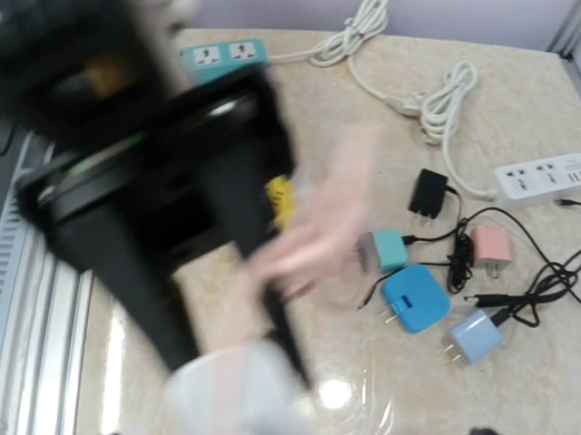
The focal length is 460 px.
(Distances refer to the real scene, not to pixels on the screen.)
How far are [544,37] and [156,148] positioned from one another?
854 mm

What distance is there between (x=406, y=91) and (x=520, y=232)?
25.5 cm

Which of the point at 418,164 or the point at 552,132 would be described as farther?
the point at 552,132

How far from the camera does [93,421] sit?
403mm

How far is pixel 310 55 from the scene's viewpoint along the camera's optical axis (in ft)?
2.133

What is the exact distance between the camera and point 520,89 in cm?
66.5

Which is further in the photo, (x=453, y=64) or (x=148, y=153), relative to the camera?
(x=453, y=64)

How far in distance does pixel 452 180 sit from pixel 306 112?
21.0cm

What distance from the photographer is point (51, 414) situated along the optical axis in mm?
400

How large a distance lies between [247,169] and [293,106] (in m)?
0.491

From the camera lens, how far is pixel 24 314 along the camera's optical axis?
0.445 meters

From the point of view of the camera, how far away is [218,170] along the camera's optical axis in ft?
0.459

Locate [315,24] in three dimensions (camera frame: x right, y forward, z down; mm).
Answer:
(48, 724, -318)

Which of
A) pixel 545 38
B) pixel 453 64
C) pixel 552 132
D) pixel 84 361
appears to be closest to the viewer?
pixel 84 361

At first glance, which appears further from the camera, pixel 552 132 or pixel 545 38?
pixel 545 38

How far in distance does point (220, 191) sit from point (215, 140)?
1.8 centimetres

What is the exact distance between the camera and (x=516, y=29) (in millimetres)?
740

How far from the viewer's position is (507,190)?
52.9 cm

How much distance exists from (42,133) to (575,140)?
2.367ft

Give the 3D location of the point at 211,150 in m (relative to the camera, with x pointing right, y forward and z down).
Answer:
(-0.023, 0.142, -0.021)

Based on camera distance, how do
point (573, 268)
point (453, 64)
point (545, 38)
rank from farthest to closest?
point (545, 38) → point (453, 64) → point (573, 268)

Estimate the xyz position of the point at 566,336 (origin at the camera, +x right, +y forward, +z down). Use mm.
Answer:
(320, 473, 136)

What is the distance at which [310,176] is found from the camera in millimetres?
555
